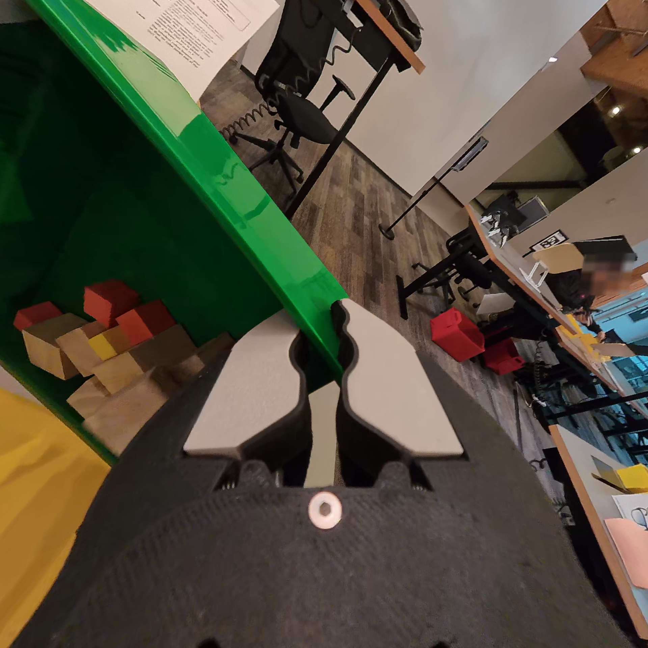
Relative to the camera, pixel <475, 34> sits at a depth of 10.1 feet.
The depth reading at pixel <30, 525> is 1.0 feet.
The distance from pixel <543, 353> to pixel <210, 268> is 17.3 feet.
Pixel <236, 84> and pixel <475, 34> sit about 9.0 feet from each other.
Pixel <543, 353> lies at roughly 13.7 feet from the camera.
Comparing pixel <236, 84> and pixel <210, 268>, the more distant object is pixel <236, 84>.
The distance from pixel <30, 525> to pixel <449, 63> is 15.9 feet.
